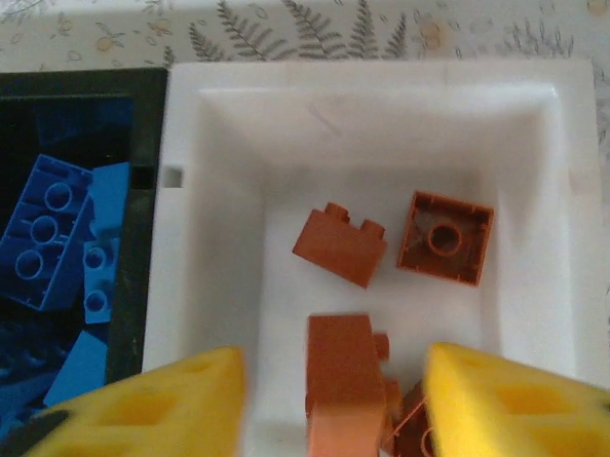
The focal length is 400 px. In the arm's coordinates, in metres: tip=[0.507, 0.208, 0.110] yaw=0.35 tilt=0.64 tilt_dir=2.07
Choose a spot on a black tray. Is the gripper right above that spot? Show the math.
Black tray: pixel (92, 81)
Spot straight below the gripper: (357, 331)
Gap right in the image ≈ -0.074 m
Gap up in the image ≈ 0.082 m
Image right, in the arm's axes = (cos(yaw), sin(yaw)) = (cos(0.35), sin(0.35)) = (0.939, 0.343)
Image up, in the arm's axes = (-sin(yaw), cos(yaw)) = (-0.343, 0.939)
Move = gap right × image right + gap up × image up = -0.074 × (0.939, 0.343) + 0.082 × (-0.343, 0.939) = (-0.098, 0.052) m
Target = tip + move = (0.507, 0.208) + (-0.098, 0.052) = (0.409, 0.260) m
Distance to move = √((-0.098)² + 0.052²) = 0.111 m
Lined up (within 0.02 m)? 0.111 ≥ 0.02, so no
